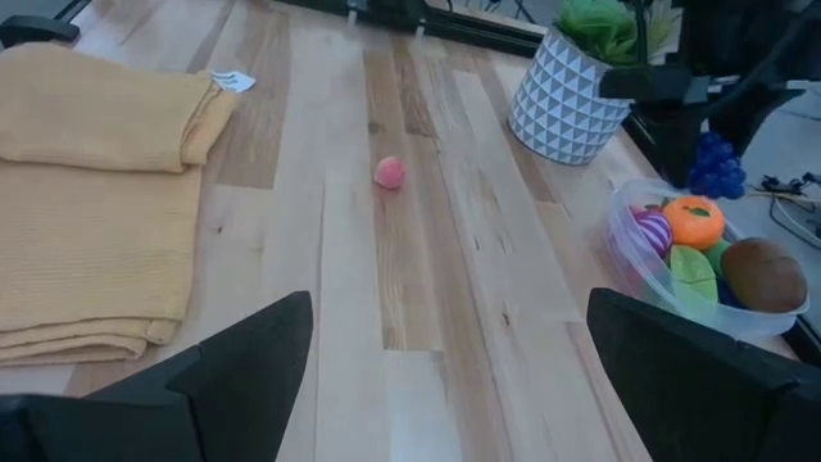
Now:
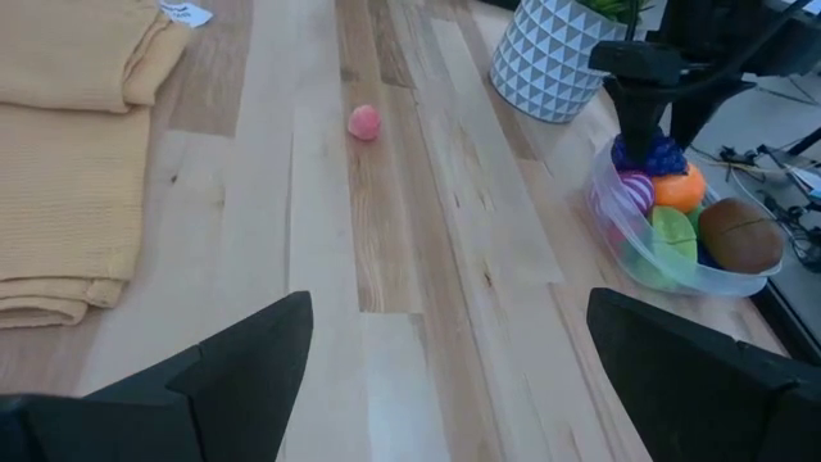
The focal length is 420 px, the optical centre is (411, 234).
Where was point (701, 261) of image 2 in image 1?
[722, 300]
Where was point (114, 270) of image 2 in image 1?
[170, 311]
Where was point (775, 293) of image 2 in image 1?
[808, 331]
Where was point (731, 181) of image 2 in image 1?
[776, 212]
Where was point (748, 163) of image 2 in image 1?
[794, 192]
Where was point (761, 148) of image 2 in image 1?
[807, 176]
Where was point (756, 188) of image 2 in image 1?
[805, 218]
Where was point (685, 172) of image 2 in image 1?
[705, 211]
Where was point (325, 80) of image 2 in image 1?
[354, 133]
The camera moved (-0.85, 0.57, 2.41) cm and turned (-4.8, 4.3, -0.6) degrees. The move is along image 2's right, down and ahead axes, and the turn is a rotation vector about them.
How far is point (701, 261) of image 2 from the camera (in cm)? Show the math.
Same point in image 1: (722, 300)
Lens distortion: small
Corrected for the turn = (722, 300) rotated by (4.8, -4.3, 0.6) degrees = (673, 265)
Disparity in x = 673 - 701 = -28 px
Pixels from centre = 673 - 411 = 262 px
Depth = (focal length * move right - pixels from centre * move ahead) / disparity = (420 * (-0.85) - 262 * 2.41) / (-28) = (-357 - 631.42) / (-28) = -988.42 / (-28) = 35.3 cm
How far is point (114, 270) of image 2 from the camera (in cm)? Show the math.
Same point in image 1: (170, 311)
Lens distortion: small
Corrected for the turn = (170, 311) rotated by (4.8, -4.3, 0.6) degrees = (129, 275)
Disparity in x = 129 - 114 = 15 px
Pixels from centre = 129 - 411 = -282 px
Depth = (focal length * move right - pixels from centre * move ahead) / disparity = (420 * (-0.85) - (-282) * 2.41) / 15 = (-357 - (-679.62)) / 15 = 322.62 / 15 = 21.5 cm
